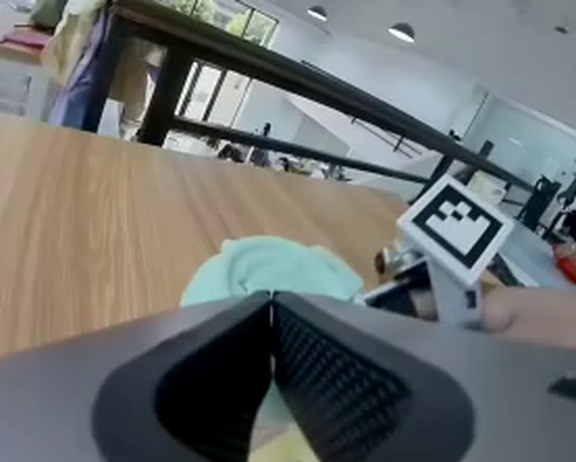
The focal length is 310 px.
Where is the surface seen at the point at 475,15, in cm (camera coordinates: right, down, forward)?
(361.3, -372.7, 444.0)

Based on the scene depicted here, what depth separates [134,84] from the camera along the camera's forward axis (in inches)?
24.99

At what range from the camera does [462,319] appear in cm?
18.8

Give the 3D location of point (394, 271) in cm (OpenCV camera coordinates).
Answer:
(7.9, 3.2, 23.7)

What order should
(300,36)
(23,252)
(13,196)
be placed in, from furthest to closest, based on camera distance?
(300,36), (13,196), (23,252)

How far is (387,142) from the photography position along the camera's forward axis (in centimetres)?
561.8

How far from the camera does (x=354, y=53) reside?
234.18 inches

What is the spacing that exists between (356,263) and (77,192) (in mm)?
482

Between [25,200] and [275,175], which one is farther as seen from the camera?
[275,175]

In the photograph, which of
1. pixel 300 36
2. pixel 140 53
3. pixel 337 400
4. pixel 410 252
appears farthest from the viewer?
pixel 300 36

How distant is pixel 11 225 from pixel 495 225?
1.488 feet

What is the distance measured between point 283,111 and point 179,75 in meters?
6.082

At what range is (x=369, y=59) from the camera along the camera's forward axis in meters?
5.907

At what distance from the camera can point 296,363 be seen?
0.105 metres

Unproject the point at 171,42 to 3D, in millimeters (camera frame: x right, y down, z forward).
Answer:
(-243, -380, 539)

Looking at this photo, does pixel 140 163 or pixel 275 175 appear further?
pixel 275 175

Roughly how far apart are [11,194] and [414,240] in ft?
1.412

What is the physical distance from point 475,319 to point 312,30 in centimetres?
724.2

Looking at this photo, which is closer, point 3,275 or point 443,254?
point 443,254

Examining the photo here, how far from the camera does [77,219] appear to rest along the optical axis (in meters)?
0.344

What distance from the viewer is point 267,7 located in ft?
17.917

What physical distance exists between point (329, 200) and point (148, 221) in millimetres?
480

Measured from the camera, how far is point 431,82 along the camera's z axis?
5673 millimetres
